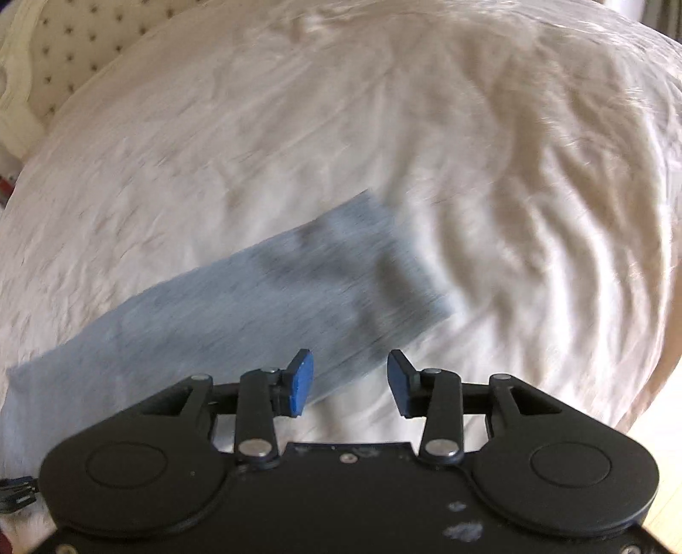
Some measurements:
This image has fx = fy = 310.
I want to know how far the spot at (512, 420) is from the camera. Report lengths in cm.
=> 6.2 cm
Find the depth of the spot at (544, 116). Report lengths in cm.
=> 24.1 cm
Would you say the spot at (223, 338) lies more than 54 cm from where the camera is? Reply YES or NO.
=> NO
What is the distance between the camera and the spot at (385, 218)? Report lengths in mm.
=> 278 mm
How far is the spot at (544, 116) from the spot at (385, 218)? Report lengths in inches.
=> 8.1 in
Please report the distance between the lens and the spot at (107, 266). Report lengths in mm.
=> 351 mm
